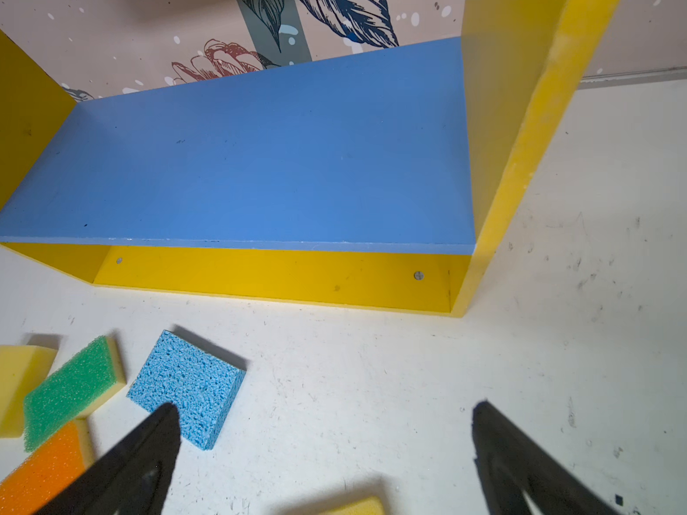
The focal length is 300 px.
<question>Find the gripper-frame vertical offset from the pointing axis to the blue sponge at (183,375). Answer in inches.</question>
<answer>7.1 inches down</answer>
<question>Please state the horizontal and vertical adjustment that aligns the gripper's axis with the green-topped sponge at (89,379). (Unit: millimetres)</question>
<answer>280 millimetres left and 203 millimetres down</answer>
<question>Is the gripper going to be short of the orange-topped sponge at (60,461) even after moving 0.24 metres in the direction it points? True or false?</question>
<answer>false</answer>
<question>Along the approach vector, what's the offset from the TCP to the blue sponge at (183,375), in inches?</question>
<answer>about 6.8 inches</answer>
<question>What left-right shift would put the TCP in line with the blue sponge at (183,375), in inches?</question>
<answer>6.2 inches left</answer>
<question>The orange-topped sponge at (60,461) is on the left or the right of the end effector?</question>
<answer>left</answer>
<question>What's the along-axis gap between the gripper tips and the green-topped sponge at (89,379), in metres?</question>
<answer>about 0.190 metres</answer>
